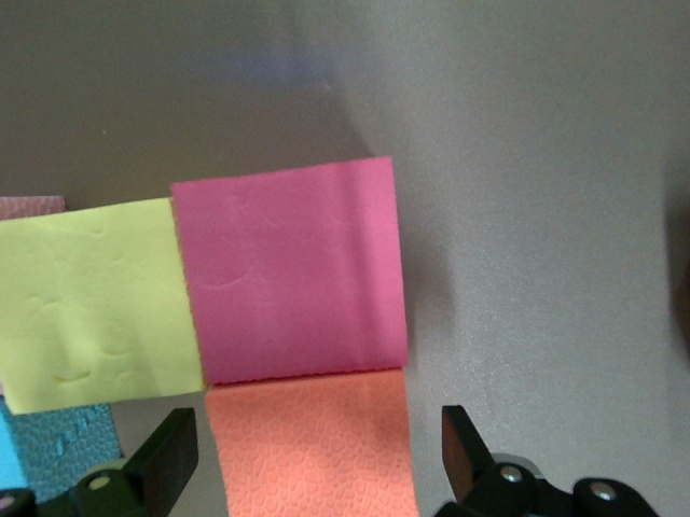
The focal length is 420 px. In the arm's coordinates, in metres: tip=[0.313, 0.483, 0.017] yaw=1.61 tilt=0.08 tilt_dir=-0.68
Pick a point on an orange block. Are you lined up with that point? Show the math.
Orange block: at (313, 443)
Where the gripper would land: (319, 411)
Offset right in the image: about 0.003 m
Offset up in the image: about 0.013 m, ignoring height (the point only appears below the landing spot because of the viewpoint)
Image right, in the arm's axes = (cos(yaw), sin(yaw)) = (cos(1.61), sin(1.61)) = (-0.039, 0.999)
Image up, in the arm's axes = (-sin(yaw), cos(yaw)) = (-0.999, -0.039)
Move = offset right * image right + offset up * image up = 0.003 * (-0.039, 0.999) + 0.013 * (-0.999, -0.039) = (-0.013, 0.002) m
New position = tip + move = (0.313, 0.483) + (-0.013, 0.002) = (0.300, 0.485) m
Length of the move = sqrt((-0.013)^2 + 0.002^2) = 0.013 m
Lined up (within 0.02 m)? 0.013 < 0.02, so yes
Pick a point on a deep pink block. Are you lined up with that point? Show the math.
Deep pink block: at (290, 270)
Where the gripper would land: (319, 411)
Offset right in the image: about -0.002 m
Offset up in the image: about 0.065 m
Image right, in the arm's axes = (cos(yaw), sin(yaw)) = (cos(1.61), sin(1.61)) = (-0.039, 0.999)
Image up, in the arm's axes = (-sin(yaw), cos(yaw)) = (-0.999, -0.039)
Move = offset right * image right + offset up * image up = -0.002 * (-0.039, 0.999) + 0.065 * (-0.999, -0.039) = (-0.065, -0.005) m
New position = tip + move = (0.313, 0.483) + (-0.065, -0.005) = (0.248, 0.478) m
Length of the move = sqrt((-0.065)^2 + (-0.005)^2) = 0.065 m
Lined up (within 0.02 m)? 0.065 >= 0.02, so no
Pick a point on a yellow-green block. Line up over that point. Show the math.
Yellow-green block: at (95, 307)
Where the gripper would land: (319, 411)
Offset right in the image: about -0.060 m
Offset up in the image: about 0.053 m
Image right, in the arm's axes = (cos(yaw), sin(yaw)) = (cos(1.61), sin(1.61)) = (-0.039, 0.999)
Image up, in the arm's axes = (-sin(yaw), cos(yaw)) = (-0.999, -0.039)
Move = offset right * image right + offset up * image up = -0.060 * (-0.039, 0.999) + 0.053 * (-0.999, -0.039) = (-0.051, -0.062) m
New position = tip + move = (0.313, 0.483) + (-0.051, -0.062) = (0.262, 0.421) m
Length of the move = sqrt((-0.051)^2 + (-0.062)^2) = 0.080 m
Lined up already (within 0.02 m)? 0.080 >= 0.02, so no
